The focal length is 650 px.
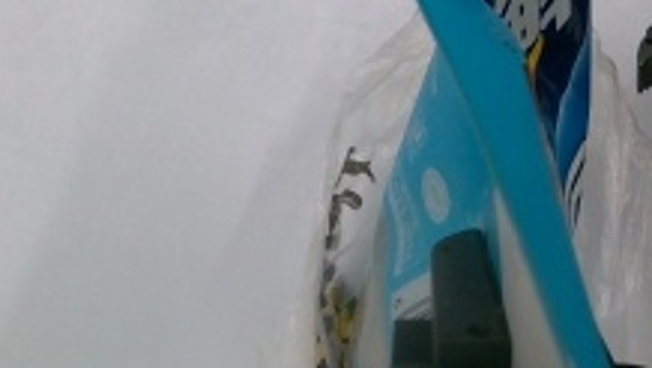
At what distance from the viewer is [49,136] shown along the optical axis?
36.2 centimetres

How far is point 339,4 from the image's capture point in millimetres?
401

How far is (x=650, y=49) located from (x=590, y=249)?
8.7 cm

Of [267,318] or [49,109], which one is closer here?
[267,318]

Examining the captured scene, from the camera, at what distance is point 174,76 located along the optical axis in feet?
1.243

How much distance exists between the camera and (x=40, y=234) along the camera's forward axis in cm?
33.4

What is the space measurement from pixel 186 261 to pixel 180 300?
2.0cm

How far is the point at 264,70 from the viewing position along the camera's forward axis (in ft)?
1.242

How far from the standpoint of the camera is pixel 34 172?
352mm

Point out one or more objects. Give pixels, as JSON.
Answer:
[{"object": "pouch", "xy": [494, 184]}]

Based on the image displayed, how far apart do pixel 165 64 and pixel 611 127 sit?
241 millimetres

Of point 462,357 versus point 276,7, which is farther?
point 276,7

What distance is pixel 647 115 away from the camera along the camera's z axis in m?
0.359

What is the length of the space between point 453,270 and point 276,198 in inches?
9.69

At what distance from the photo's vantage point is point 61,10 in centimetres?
40.5

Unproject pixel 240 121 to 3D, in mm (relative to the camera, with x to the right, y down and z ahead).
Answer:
(-44, -33, 362)

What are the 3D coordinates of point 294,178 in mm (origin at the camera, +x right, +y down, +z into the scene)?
(-15, -3, 344)

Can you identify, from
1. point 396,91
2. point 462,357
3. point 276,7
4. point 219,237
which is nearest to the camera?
point 462,357
